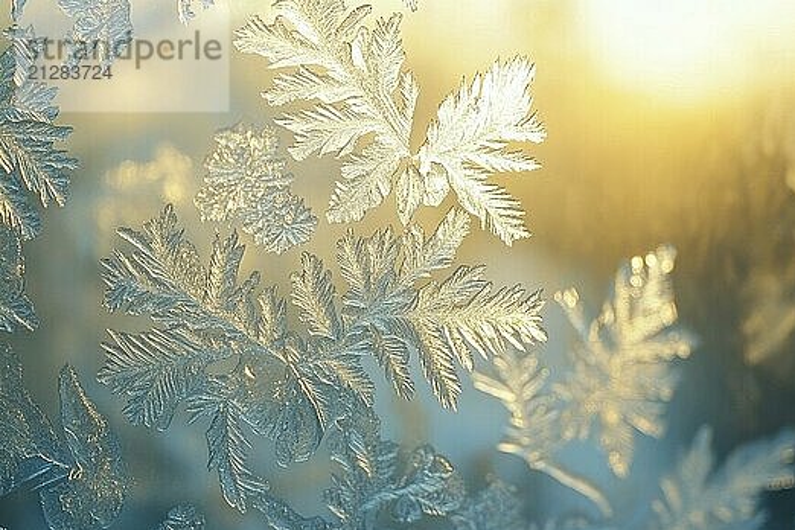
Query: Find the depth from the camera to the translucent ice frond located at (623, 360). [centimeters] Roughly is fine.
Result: around 17 centimeters
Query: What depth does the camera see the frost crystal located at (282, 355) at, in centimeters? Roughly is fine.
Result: around 17 centimeters
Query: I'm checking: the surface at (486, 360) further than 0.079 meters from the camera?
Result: yes
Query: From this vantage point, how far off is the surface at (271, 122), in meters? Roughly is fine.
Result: around 0.17 meters
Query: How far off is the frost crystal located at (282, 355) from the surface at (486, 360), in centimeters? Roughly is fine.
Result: around 2 centimeters
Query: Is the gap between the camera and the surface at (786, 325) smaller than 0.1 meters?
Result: no
